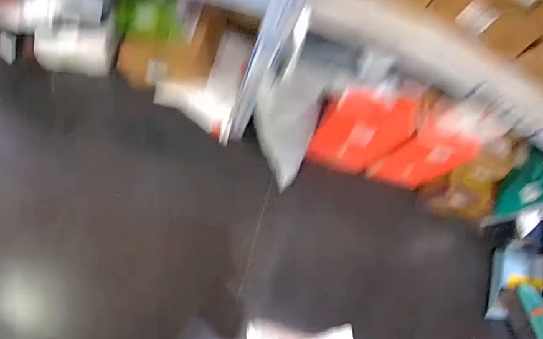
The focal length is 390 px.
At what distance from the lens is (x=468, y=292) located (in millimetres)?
1094

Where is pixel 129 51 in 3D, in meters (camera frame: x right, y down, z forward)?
(-0.399, -0.352, 1.025)

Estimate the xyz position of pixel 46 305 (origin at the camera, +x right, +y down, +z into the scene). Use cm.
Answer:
(-62.8, 37.8, 89.7)

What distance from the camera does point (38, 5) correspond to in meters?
0.812

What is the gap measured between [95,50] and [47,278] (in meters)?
0.685

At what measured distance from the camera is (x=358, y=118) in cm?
92.2

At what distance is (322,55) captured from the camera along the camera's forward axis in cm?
73.2

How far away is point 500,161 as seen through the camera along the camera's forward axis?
985mm

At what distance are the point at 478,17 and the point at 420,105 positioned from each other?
31.3 cm

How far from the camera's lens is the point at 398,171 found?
3.591ft

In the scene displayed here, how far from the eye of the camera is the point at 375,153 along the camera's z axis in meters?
1.044

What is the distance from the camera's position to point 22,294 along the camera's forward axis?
2.944 ft

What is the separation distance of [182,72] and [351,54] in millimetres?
520

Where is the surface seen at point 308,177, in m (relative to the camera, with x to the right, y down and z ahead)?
(0.109, 0.023, 1.140)

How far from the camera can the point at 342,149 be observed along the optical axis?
106.5cm
